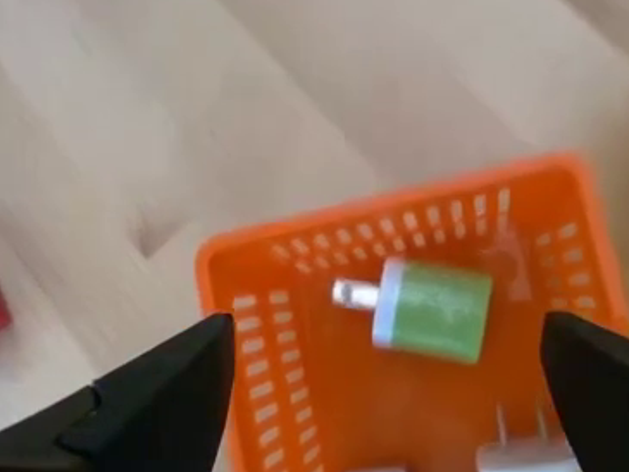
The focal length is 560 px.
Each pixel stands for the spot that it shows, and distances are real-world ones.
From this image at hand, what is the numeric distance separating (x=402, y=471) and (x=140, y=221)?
0.472 ft

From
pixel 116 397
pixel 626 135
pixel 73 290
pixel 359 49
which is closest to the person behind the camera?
pixel 116 397

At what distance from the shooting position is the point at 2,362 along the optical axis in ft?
0.824

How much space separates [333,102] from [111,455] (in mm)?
179

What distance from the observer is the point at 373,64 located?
0.717 ft

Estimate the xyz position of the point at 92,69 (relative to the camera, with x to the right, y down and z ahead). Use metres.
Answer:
(-0.097, -0.073, 0.252)

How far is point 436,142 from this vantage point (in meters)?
0.210

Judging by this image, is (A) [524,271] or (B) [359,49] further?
(B) [359,49]

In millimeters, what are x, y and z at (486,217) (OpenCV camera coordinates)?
(55, -6, 177)

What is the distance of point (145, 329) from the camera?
23.5 centimetres

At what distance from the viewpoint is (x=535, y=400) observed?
0.192 meters

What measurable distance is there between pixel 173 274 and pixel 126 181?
1.80 inches

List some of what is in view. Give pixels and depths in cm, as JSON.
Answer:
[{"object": "green plug", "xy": [435, 307], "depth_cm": 17.2}, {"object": "orange bin", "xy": [397, 367], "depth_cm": 20.6}]

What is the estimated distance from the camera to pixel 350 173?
217mm

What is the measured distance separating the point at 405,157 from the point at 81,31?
15.7 centimetres

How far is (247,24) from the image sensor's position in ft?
0.768

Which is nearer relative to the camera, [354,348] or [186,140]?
[354,348]

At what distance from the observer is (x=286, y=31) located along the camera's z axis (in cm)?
22.9
